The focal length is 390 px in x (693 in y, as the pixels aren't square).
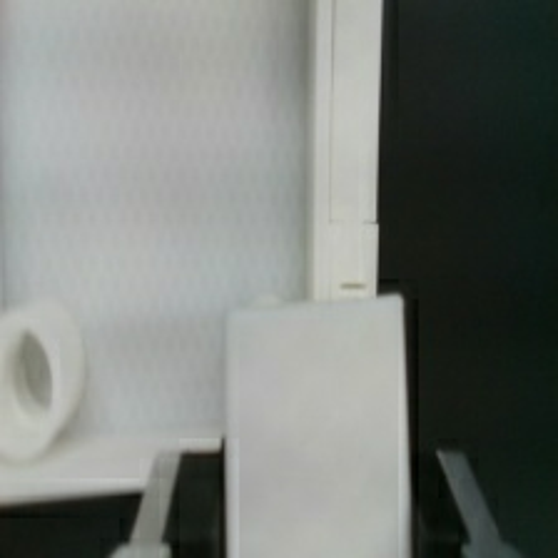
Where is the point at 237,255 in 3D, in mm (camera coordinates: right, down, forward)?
(-22, -5, 188)

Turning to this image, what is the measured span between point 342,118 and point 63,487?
5.68 inches

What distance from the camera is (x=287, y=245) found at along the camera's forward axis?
0.191 m

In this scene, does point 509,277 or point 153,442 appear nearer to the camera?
point 153,442

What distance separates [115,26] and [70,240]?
0.058m

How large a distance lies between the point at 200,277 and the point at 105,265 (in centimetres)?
4.3

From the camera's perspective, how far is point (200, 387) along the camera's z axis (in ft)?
0.622

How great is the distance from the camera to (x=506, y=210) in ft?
0.682

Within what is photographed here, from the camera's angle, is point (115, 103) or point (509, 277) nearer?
point (115, 103)

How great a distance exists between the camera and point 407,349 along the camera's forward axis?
8.02 inches

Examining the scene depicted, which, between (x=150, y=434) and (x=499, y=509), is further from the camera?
(x=499, y=509)

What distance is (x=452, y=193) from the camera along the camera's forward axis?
0.669 ft

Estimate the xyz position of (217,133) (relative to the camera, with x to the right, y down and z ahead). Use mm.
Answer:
(-31, -37, 185)

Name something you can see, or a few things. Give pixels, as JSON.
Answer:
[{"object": "round white ring", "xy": [31, 379]}]

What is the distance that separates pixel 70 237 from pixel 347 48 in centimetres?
13.2

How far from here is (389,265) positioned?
0.202 metres

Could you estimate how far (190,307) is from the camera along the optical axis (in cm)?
18.7

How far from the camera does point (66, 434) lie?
0.183 metres
